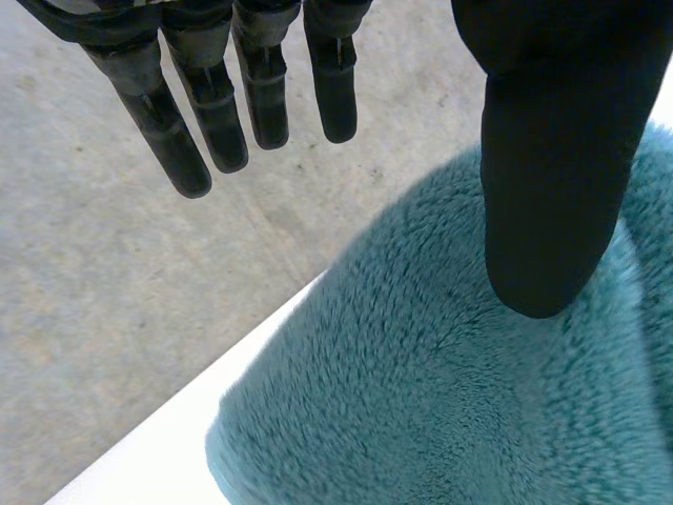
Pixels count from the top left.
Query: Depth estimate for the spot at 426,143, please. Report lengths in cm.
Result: The spot at 426,143 has a depth from the camera of 74.3 centimetres.
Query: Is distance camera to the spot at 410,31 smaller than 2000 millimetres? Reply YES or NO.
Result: YES
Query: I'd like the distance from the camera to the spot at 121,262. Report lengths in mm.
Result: The camera sees the spot at 121,262 at a depth of 520 millimetres.
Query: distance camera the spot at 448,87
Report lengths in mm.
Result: The z-distance from the camera to the spot at 448,87 is 766 millimetres.
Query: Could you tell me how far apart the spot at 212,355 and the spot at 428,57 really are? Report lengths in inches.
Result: The direct distance between the spot at 212,355 and the spot at 428,57 works out to 24.6 inches.
